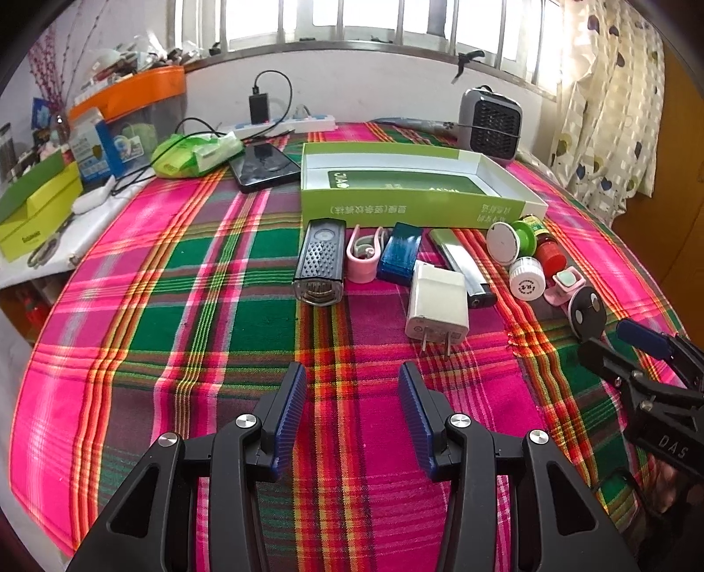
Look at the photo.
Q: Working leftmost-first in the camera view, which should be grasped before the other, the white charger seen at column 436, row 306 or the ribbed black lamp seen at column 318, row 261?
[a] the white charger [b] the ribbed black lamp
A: [b] the ribbed black lamp
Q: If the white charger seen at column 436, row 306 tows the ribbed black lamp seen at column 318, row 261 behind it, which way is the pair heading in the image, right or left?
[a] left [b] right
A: [b] right
